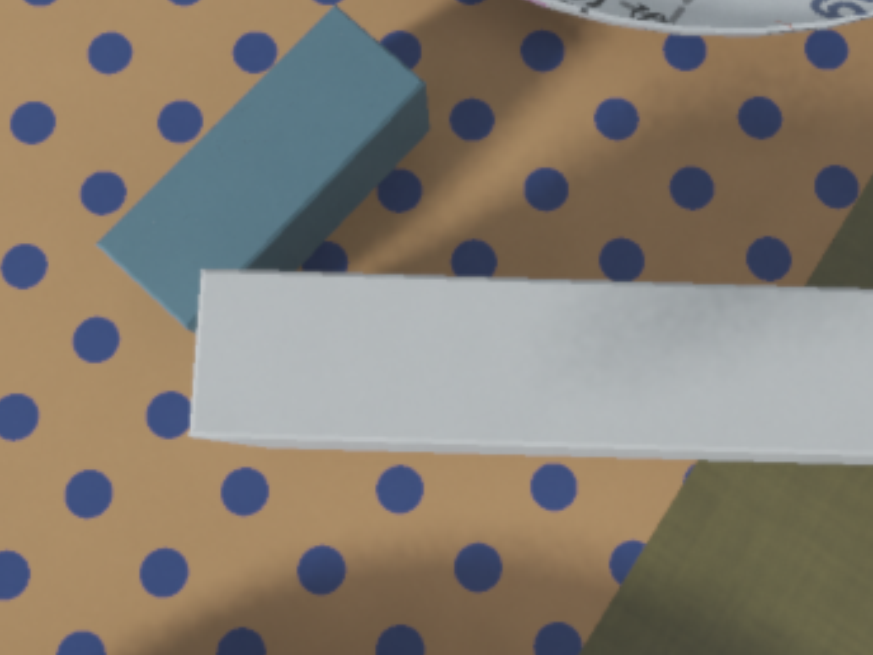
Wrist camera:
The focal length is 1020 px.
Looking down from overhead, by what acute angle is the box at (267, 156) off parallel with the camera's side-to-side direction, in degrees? ~48°.
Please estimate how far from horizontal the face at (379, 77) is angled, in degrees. ~0°.
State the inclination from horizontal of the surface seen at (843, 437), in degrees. ~2°.
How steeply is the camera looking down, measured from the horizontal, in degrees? ~82°.
